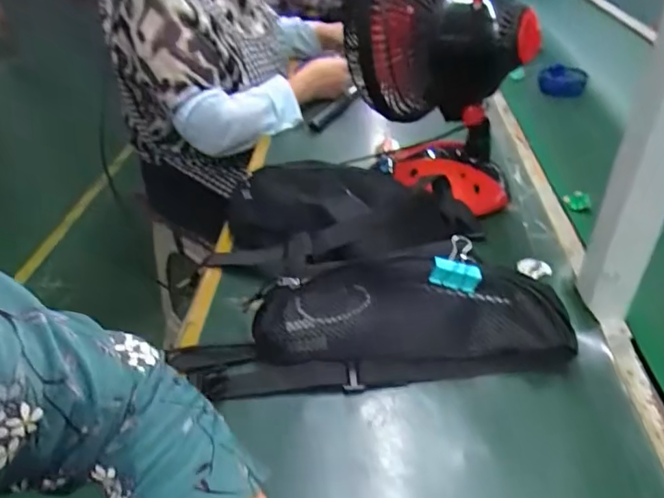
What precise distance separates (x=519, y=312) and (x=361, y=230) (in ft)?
0.61

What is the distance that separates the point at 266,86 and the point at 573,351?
65.9 centimetres

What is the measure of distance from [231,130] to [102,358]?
0.67 m

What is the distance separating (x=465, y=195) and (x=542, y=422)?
0.31 meters

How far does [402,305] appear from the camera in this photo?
493 millimetres

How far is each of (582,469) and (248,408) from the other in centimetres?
26.8

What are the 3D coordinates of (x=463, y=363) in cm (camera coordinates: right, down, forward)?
(11.8, 10.3, 48.3)

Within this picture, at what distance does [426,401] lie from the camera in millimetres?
466

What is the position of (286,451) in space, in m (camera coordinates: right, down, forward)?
(-0.037, 0.163, 0.433)

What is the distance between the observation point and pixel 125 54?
2.805ft

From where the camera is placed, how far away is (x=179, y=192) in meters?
1.06

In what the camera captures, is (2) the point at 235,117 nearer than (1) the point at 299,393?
No

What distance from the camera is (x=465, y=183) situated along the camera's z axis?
0.66 meters

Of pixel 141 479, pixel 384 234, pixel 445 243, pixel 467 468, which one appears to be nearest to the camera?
pixel 141 479

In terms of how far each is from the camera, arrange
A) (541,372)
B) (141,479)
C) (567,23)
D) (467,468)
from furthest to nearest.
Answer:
(567,23)
(541,372)
(467,468)
(141,479)

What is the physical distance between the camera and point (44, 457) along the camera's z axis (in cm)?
29.5

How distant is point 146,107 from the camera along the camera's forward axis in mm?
940

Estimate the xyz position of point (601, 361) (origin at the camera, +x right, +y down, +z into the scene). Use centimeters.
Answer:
(24.5, 10.3, 48.8)

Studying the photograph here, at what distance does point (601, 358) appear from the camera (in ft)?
1.61

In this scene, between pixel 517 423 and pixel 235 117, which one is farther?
pixel 235 117

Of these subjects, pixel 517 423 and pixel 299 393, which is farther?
pixel 299 393

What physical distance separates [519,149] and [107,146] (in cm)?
90.6

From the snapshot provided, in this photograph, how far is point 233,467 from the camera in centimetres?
32.1
